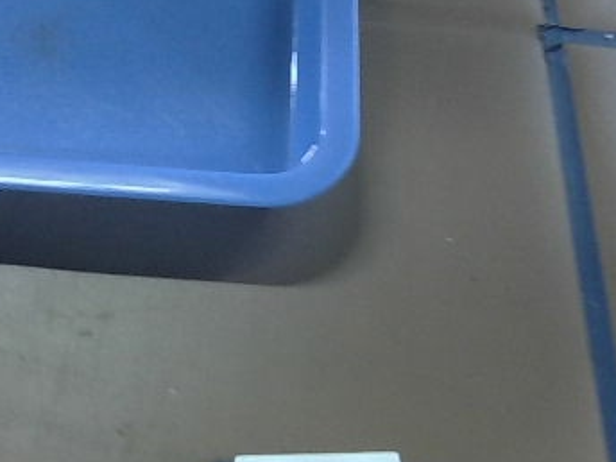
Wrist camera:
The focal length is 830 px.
If I'm looking through this camera, how far away is the spot at (502, 389)?
=> around 30.1cm
If I'm looking through this camera, how far away is the spot at (375, 307)?
=> around 31.4cm
If I'm looking through this camera, how far away is the spot at (29, 187)?
=> around 29.0cm
If I'm looking through this camera, how far away is the spot at (573, 24)?
=> around 40.9cm
If I'm looking through this camera, how far away is the spot at (407, 330)?
=> around 31.0cm
If I'm looking through this camera, how far away is the spot at (194, 452)?
=> around 27.6cm
